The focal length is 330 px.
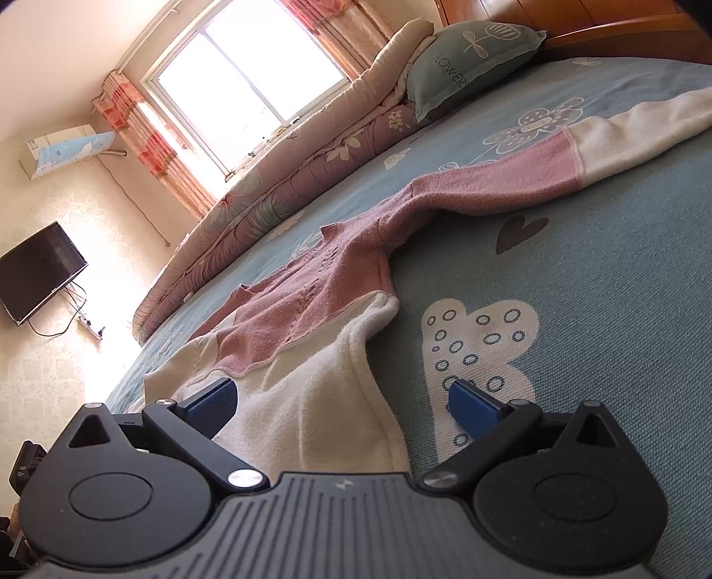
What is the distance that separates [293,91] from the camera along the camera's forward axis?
229.1 cm

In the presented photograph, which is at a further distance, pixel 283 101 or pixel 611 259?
pixel 283 101

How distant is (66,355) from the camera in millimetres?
1493

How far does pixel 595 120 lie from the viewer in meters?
0.203

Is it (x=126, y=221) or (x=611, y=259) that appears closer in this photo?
(x=611, y=259)

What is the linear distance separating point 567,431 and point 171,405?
112 millimetres

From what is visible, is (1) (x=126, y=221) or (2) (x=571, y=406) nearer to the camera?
(2) (x=571, y=406)

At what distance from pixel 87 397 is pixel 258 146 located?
7.604 ft

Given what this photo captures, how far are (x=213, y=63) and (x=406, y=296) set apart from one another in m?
3.096

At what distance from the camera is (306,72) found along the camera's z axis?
7.174 feet

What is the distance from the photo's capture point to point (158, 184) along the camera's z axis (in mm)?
2627

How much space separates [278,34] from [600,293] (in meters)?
2.967

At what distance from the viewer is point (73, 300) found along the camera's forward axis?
166.9 centimetres

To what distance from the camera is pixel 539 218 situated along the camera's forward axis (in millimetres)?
191

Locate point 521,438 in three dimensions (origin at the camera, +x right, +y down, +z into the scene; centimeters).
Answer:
(4.4, 3.3, 6.9)

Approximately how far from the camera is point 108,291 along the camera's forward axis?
1960 millimetres

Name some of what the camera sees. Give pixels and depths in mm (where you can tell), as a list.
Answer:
- rolled floral quilt (289, 187): 1016 mm
- sweater (311, 303)
- television (40, 271)

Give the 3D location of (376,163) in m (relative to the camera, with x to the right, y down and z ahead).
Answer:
(0.081, -0.358, 0.775)
